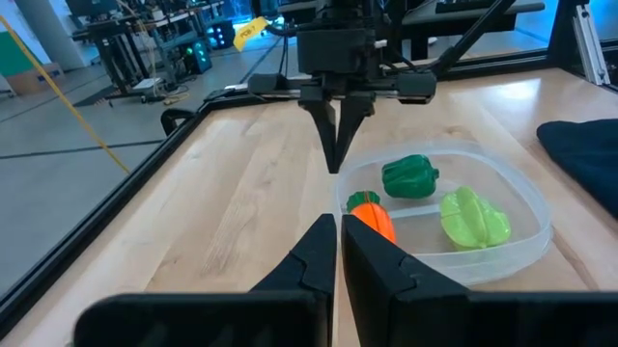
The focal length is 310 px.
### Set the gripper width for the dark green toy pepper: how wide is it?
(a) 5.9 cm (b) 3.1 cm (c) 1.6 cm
(a)

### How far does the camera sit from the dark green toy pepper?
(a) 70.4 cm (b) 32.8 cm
(b)

